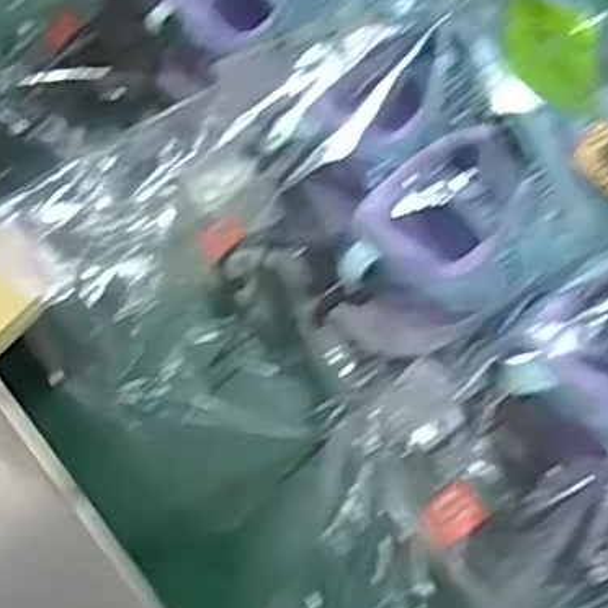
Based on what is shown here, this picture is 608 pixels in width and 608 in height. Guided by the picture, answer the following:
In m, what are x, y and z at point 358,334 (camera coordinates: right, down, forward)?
(0.024, 0.012, 0.413)

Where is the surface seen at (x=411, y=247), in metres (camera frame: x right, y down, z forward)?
(0.044, -0.025, 0.384)

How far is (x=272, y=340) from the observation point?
0.428 m

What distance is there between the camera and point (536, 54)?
0.436m

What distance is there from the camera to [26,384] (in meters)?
0.416

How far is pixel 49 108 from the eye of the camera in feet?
1.448

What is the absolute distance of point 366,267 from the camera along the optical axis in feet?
1.239

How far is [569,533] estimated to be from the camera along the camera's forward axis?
1.049ft

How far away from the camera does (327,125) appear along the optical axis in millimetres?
407

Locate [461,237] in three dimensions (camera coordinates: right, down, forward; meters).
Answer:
(0.066, -0.029, 0.391)

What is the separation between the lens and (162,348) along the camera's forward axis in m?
0.364

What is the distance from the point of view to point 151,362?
363mm
